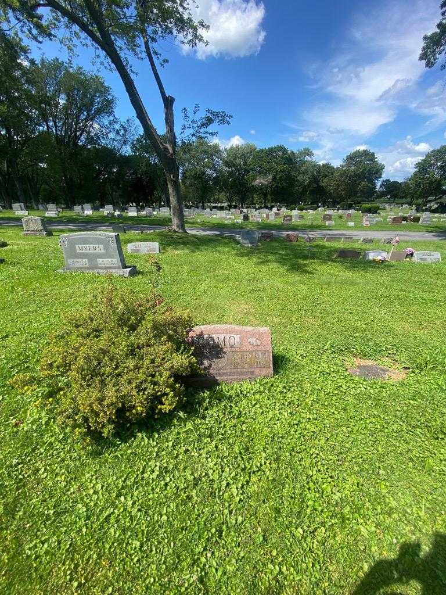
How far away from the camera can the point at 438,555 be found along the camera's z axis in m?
1.84

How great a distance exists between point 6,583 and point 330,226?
25309 millimetres

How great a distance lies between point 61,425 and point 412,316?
6.35 metres

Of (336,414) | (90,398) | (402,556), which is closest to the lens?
(402,556)

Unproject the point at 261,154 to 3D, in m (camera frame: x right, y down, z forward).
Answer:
(8.26, -31.07, 56.12)

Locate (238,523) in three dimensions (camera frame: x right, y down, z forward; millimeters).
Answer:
(125, 1760, 2018)

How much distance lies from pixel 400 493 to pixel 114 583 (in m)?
2.29

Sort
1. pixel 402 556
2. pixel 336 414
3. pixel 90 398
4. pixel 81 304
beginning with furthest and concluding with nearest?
pixel 81 304
pixel 336 414
pixel 90 398
pixel 402 556

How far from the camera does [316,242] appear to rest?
14133 mm

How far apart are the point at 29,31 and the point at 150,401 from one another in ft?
54.9

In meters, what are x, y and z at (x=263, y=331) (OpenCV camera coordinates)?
(0.54, 0.45, 3.46)

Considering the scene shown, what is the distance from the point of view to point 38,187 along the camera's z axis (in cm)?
5347

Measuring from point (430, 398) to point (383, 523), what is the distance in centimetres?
189

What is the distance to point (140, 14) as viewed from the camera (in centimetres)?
1087

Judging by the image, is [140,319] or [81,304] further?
[81,304]

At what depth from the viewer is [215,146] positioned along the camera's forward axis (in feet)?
158

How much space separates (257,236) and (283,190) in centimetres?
4853

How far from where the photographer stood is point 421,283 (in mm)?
7410

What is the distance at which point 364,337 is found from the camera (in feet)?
15.0

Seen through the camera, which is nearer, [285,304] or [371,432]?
[371,432]

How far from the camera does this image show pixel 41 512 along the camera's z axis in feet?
6.72

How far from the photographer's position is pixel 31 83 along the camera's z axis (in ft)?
89.4

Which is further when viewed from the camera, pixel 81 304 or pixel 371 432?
pixel 81 304
